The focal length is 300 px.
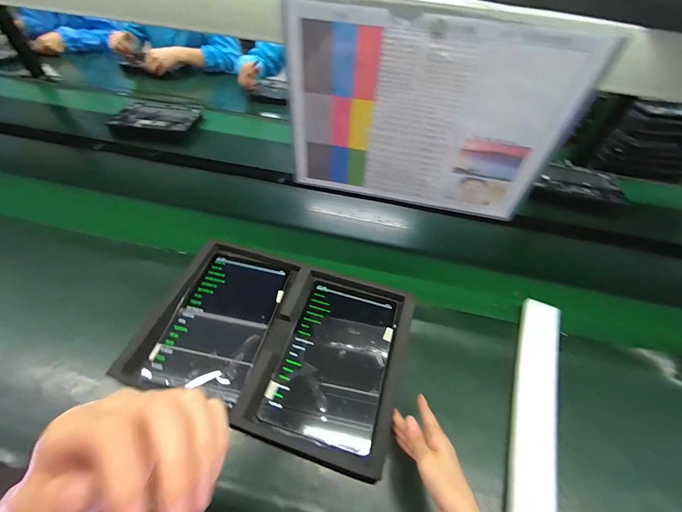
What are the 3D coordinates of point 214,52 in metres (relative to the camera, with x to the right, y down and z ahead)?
(-0.536, -0.862, 1.286)

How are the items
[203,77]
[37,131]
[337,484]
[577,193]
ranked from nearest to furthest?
1. [337,484]
2. [577,193]
3. [37,131]
4. [203,77]

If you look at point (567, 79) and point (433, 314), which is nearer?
point (567, 79)

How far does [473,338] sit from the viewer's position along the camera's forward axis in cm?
56.4

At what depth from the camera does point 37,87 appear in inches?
43.06

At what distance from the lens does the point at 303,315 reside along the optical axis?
55.0cm

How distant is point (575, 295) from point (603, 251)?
222mm

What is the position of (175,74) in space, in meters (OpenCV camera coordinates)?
(-0.709, -0.778, 1.301)

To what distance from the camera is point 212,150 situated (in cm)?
106.7

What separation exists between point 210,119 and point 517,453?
1.209m

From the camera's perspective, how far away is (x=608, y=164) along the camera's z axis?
1005 millimetres

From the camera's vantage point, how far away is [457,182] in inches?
15.64

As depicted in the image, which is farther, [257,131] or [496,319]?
[257,131]

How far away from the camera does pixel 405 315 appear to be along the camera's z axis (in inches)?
21.66

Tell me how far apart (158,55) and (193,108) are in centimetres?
39.6

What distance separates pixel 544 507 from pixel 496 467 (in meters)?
0.063

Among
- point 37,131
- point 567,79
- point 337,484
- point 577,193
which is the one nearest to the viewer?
point 567,79

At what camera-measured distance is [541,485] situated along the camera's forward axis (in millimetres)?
409

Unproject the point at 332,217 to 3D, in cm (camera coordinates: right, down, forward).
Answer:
(-2.2, -9.7, 76.9)

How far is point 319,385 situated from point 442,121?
0.406 meters

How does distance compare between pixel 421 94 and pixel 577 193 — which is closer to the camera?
pixel 421 94

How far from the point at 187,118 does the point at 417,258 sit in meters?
0.859

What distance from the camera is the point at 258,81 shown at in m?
1.229
